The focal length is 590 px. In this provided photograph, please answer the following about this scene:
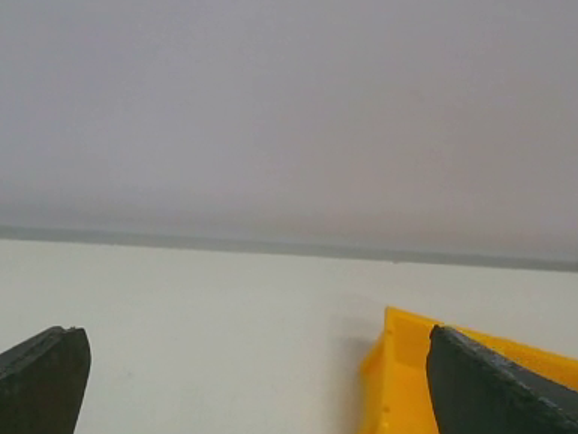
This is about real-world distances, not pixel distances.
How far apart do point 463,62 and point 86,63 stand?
15.02 inches

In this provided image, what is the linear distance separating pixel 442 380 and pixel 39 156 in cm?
58.1

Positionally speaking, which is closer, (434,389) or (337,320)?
(434,389)

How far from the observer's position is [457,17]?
23.77 inches

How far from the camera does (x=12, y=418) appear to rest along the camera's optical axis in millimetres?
101

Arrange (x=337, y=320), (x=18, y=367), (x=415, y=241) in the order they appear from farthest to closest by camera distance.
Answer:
(x=415, y=241) → (x=337, y=320) → (x=18, y=367)

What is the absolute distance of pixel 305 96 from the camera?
0.633m

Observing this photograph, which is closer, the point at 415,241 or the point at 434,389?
the point at 434,389

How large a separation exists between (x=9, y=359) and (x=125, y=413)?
0.460 meters

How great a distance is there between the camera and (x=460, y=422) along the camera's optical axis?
12.4 centimetres

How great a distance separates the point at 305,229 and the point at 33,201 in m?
0.332

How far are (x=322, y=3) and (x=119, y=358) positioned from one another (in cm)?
39.4

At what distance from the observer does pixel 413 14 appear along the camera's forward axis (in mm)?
592

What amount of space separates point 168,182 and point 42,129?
147mm

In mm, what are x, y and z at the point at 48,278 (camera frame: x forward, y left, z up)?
(625, 263, -67)

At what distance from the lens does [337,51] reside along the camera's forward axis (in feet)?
1.981

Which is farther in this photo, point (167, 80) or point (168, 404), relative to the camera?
point (167, 80)

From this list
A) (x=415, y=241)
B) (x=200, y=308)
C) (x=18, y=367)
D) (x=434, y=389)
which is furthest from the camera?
(x=415, y=241)

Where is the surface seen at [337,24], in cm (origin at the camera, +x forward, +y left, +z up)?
(58.4, -4.5, 18.3)

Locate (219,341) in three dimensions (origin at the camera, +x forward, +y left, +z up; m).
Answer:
(0.623, 0.075, -0.134)

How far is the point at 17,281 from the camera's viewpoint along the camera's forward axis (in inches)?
24.03

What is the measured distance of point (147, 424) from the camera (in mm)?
531

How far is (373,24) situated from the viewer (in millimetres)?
591
